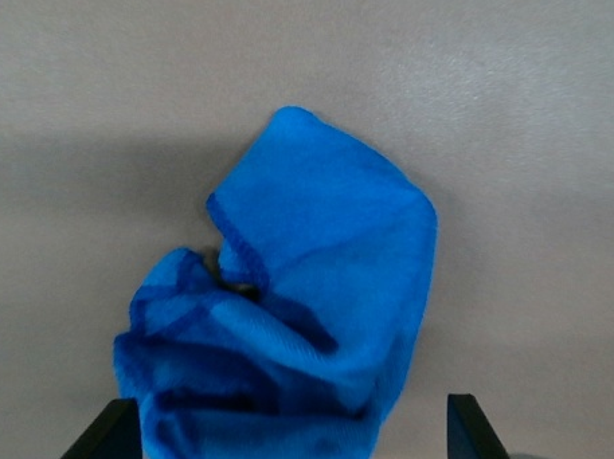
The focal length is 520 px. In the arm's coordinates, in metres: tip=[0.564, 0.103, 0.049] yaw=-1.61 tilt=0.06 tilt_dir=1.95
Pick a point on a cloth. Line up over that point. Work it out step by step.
Cloth: at (300, 337)
Spot straight below the gripper: (295, 400)
Offset right in the image ≈ 0.001 m
Offset up in the image ≈ 0.017 m
Image right, in the arm's axes = (cos(yaw), sin(yaw)) = (cos(-1.61), sin(-1.61)) = (-0.039, -0.999)
Image up, in the arm's axes = (-sin(yaw), cos(yaw)) = (0.999, -0.039)
Move = offset right * image right + offset up * image up = 0.001 * (-0.039, -0.999) + 0.017 * (0.999, -0.039) = (0.017, -0.002) m
Goal = tip + move = (0.564, 0.103) + (0.017, -0.002) = (0.581, 0.101) m
Distance to move = sqrt(0.017^2 + (-0.002)^2) = 0.017 m
Lined up before moving (within 0.02 m)? 0.017 < 0.02, so yes
